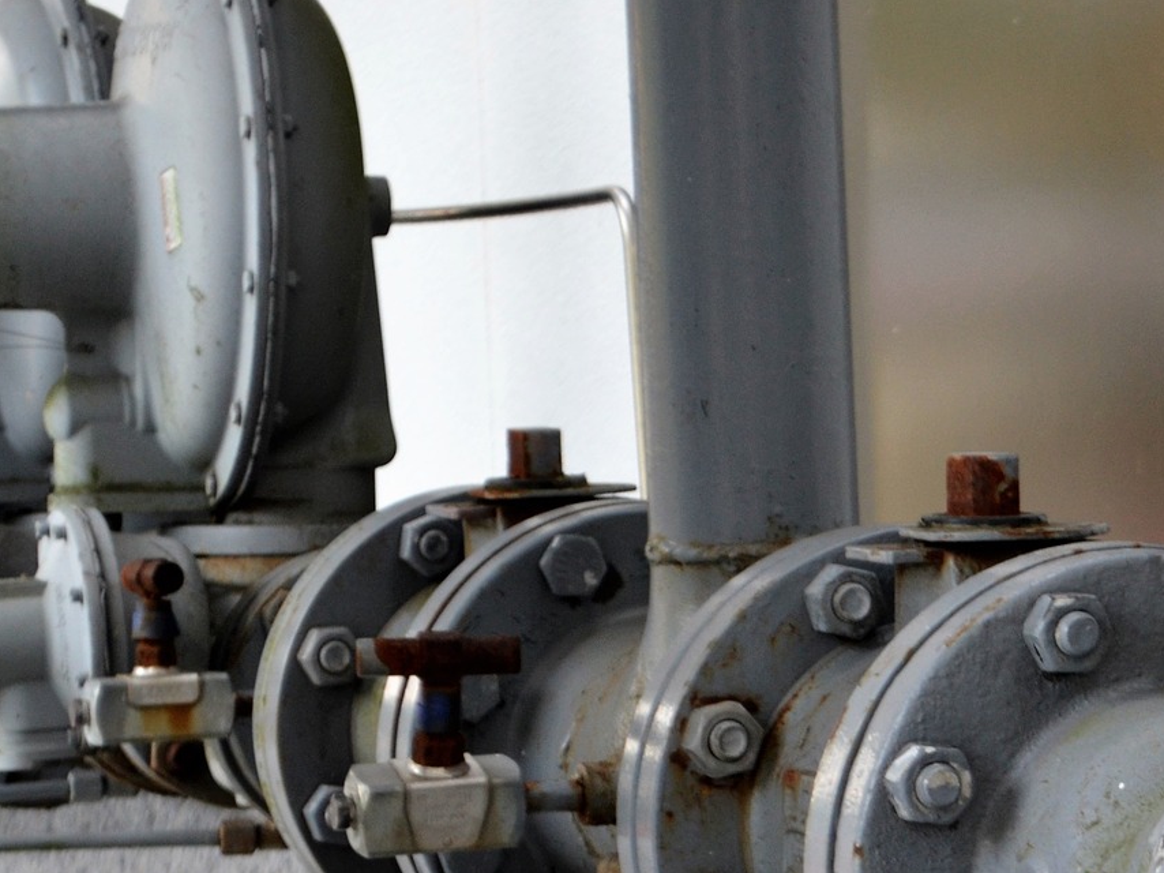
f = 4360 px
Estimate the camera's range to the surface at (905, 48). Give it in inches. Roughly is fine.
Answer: Approx. 93 in.
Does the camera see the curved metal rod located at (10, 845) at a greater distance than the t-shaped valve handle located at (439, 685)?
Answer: Yes.
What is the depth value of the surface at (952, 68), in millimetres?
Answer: Approx. 2310 mm.
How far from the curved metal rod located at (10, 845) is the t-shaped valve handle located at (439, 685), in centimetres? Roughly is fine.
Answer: Approx. 94 cm.
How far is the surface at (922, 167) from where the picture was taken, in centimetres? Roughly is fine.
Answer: Approx. 234 cm.
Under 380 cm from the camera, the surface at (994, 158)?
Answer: Yes.
